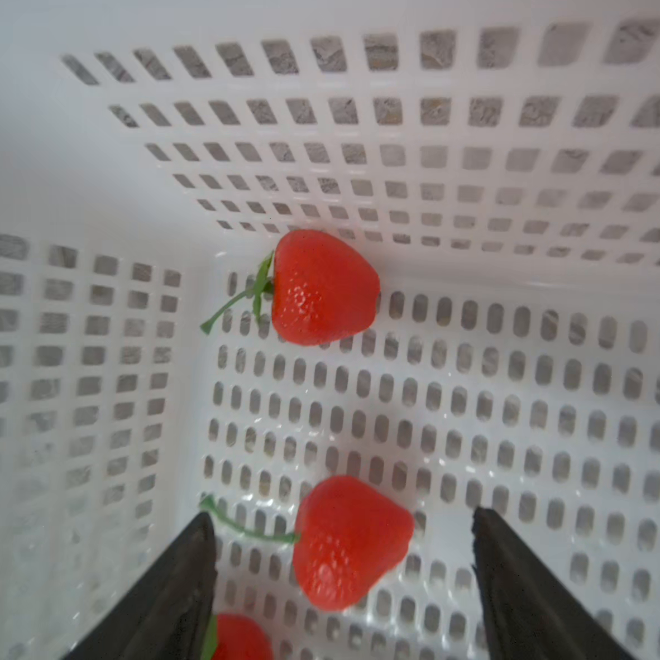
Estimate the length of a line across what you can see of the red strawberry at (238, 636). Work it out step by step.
Real size ≈ 2.2 cm
Endpoints: (216, 636), (266, 636)
Size in the image = 266 - 216 = 50 px
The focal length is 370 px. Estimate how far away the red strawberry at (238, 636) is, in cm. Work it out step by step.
Distance from the camera = focal length * real size / size in the image = 370 * 2.2 / 50 = 16.3 cm
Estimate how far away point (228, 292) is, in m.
0.18
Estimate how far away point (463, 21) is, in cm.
6.1
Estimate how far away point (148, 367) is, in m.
0.16
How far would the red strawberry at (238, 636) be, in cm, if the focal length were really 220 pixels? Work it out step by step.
Distance from the camera = focal length * real size / size in the image = 220 * 2.2 / 50 = 9.7 cm
